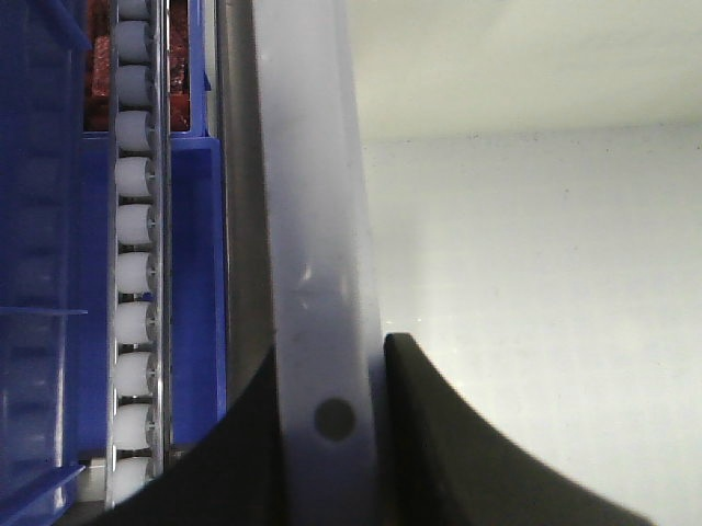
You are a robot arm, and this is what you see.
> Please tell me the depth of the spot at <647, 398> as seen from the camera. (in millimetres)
307 mm
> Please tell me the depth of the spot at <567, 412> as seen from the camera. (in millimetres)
304 mm
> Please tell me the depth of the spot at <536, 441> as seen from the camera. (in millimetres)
299 mm
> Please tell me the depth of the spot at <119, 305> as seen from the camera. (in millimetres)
418 mm
